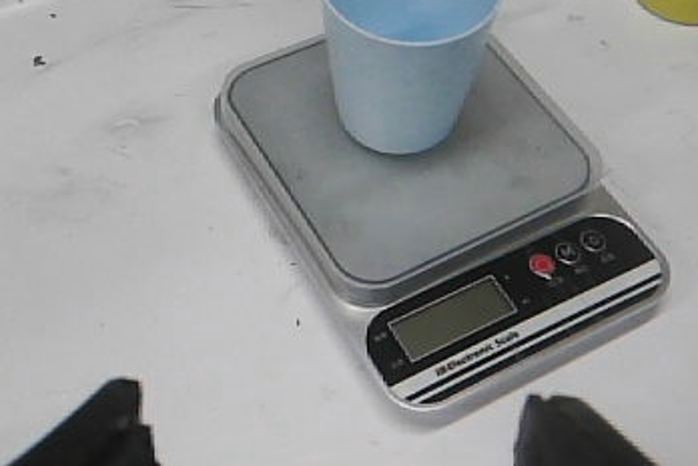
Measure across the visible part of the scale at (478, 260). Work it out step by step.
Actual span ~ 14.3 cm
Opposite edges: (312, 271), (564, 118)
Span in pixels = sqrt((564 - 312)**2 + (271 - 118)**2) = 295 px
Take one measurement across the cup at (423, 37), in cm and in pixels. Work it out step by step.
Actual span ~ 6.5 cm
Opposite edges: (325, 37), (486, 37)
Span in pixels = 486 - 325 = 161 px
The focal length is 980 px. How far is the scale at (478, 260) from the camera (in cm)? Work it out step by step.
Depth = focal length * actual span / span in pixels = 980 * 14.3 / 295 = 47.5 cm
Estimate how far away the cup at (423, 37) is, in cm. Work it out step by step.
Depth = focal length * actual span / span in pixels = 980 * 6.5 / 161 = 39.6 cm
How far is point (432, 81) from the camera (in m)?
0.404
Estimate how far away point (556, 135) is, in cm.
46.4
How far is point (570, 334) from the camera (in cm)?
42.4
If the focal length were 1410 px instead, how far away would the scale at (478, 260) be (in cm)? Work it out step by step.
Depth = focal length * actual span / span in pixels = 1410 * 14.3 / 295 = 68.3 cm
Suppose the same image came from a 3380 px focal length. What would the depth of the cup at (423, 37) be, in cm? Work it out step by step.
Depth = focal length * actual span / span in pixels = 3380 * 6.5 / 161 = 136.5 cm
